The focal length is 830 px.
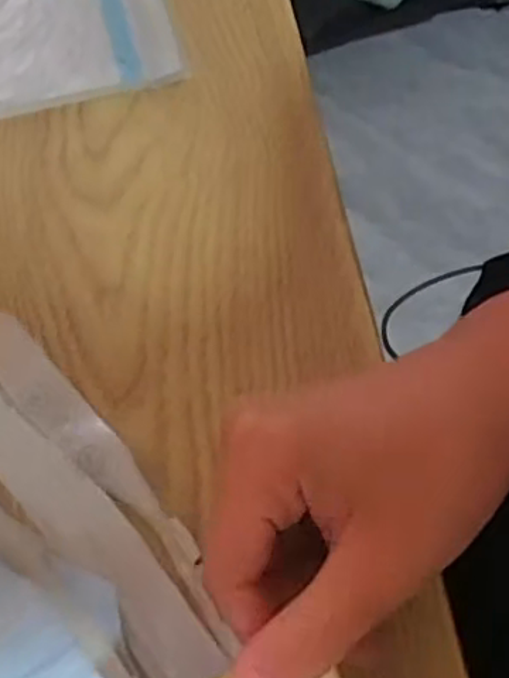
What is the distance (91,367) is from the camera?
1.150 ft

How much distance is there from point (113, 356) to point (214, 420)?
5.2 cm

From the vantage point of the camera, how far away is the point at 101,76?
0.406 m

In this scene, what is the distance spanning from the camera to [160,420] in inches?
13.44

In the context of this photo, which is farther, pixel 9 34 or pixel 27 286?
pixel 9 34

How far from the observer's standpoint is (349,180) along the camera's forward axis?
1.217 m

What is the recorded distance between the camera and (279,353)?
358mm

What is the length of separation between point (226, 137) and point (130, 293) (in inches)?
3.58

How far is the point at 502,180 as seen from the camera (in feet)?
4.103

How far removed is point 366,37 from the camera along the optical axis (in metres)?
1.248

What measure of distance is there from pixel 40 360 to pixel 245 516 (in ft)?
0.449

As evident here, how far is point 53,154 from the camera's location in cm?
39.4

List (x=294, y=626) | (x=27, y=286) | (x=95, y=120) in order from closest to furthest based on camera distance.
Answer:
(x=294, y=626) → (x=27, y=286) → (x=95, y=120)

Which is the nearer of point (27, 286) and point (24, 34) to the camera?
point (27, 286)

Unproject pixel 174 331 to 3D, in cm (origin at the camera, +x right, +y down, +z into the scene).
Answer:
(-3.5, -0.3, 36.0)

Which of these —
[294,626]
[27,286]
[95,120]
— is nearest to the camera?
[294,626]

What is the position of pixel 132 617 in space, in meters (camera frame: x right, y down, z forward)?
(-0.044, 0.099, 0.294)

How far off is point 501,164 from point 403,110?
16.5 centimetres

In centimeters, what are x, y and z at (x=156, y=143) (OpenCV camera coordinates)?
(-4.8, -9.5, 39.9)

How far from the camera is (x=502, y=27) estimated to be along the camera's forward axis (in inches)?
50.79

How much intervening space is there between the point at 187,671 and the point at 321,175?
224 millimetres

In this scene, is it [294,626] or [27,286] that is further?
[27,286]

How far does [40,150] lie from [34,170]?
0.012m
